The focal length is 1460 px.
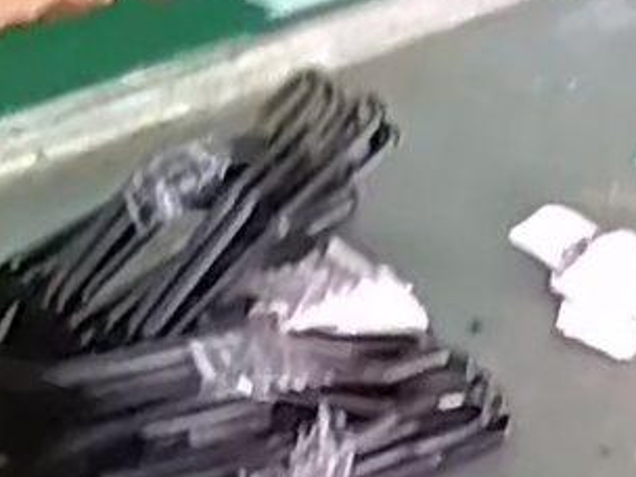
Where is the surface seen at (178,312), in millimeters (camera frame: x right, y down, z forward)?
(-56, 30, 591)

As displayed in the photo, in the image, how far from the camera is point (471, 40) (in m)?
0.787

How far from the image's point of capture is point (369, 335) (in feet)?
1.951

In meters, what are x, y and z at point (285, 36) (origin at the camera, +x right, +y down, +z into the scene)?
(-0.017, -0.106, 0.772)

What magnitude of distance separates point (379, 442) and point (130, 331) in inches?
4.23

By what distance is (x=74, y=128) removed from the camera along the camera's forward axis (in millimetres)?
739

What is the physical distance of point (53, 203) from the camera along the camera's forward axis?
714 millimetres

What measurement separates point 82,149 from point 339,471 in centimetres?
25.8

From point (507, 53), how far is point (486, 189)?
111 millimetres

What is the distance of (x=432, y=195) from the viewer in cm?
69.7

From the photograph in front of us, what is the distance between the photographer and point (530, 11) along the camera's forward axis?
0.815m

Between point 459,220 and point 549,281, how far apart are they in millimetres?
55

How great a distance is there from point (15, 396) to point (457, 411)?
177 mm

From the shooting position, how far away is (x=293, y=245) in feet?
2.174

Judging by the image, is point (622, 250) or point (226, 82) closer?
point (622, 250)

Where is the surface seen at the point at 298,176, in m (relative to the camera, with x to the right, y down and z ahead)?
(-0.008, -0.027, 0.638)

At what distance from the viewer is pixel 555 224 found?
669mm

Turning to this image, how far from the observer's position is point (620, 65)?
777 millimetres

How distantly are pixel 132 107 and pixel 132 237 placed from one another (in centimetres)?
15.2
